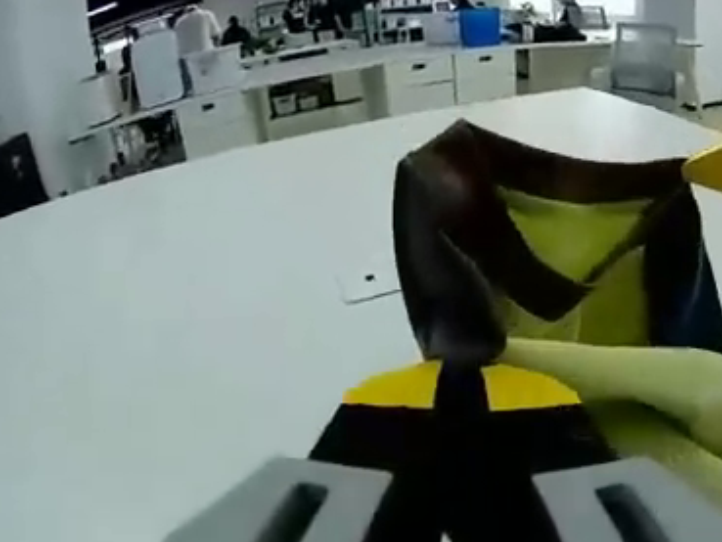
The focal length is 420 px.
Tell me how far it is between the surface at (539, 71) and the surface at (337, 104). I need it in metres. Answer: 2.21 metres.
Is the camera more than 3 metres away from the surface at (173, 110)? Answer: No.
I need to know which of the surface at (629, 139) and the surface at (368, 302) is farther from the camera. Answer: The surface at (629, 139).
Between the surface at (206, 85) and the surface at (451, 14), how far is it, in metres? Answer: 1.58 metres.
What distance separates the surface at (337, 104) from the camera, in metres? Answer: 4.27 metres.
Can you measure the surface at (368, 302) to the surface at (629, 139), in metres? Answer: 0.54 metres.
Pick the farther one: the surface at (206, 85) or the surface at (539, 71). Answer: The surface at (539, 71).
